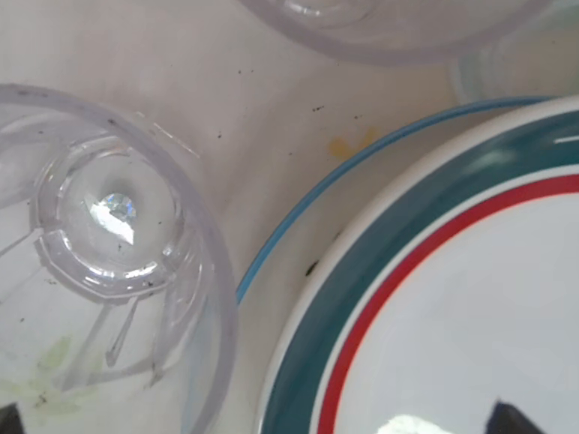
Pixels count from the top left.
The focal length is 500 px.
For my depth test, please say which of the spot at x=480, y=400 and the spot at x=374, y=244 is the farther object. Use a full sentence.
Between the spot at x=480, y=400 and the spot at x=374, y=244, the one lying at greater depth is the spot at x=480, y=400.
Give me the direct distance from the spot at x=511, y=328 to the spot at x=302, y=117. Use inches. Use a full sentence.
The real-world distance between the spot at x=511, y=328 and the spot at x=302, y=117 is approximately 3.7 inches.
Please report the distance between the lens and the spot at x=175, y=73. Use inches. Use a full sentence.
Along the camera's viewing axis, the spot at x=175, y=73 is 6.7 inches out.
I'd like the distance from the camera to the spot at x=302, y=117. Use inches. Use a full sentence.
The distance from the camera to the spot at x=302, y=117 is 7.0 inches.
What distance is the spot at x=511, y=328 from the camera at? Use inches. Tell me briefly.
The spot at x=511, y=328 is at a depth of 6.9 inches.
